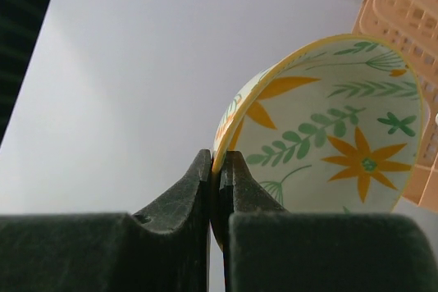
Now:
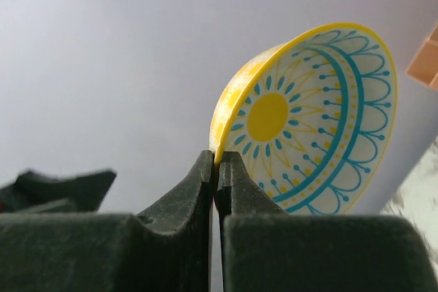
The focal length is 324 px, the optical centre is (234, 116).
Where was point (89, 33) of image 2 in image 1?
[117, 168]
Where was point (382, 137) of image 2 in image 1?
hidden
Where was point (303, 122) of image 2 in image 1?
hidden
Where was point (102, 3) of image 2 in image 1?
[130, 144]
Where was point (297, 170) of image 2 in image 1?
hidden
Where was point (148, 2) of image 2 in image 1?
[166, 142]
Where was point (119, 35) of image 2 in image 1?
[141, 170]
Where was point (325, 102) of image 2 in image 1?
hidden
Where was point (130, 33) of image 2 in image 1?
[150, 167]
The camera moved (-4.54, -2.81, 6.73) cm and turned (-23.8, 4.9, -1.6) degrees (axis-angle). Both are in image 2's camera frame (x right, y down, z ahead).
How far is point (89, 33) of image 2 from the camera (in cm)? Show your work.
In image 1: (117, 168)
Lens distortion: small
Corrected for the turn = (117, 168) rotated by (23.8, -4.9, 1.6) degrees = (82, 26)
Shift in x = 82 − 89 = -7 px, too small to triangulate
Estimated depth ≈ 57.2 cm
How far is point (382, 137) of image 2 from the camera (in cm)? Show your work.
In image 1: hidden, so can't triangulate
Estimated depth ≈ 20.2 cm
